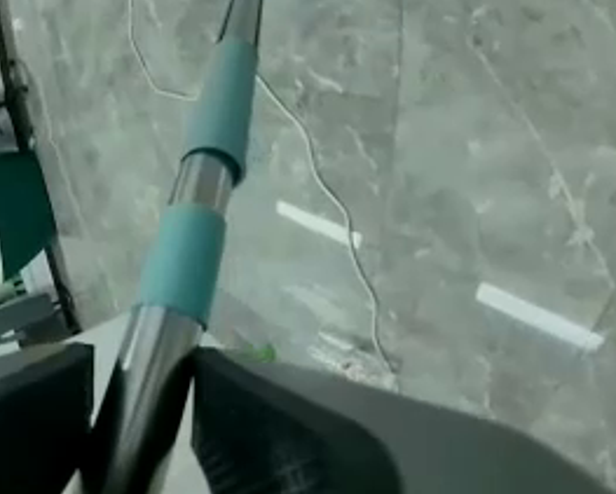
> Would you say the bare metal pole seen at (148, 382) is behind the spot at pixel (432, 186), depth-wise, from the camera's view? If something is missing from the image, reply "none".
No.
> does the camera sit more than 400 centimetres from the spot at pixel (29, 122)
No.
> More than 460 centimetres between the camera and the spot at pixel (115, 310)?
No.
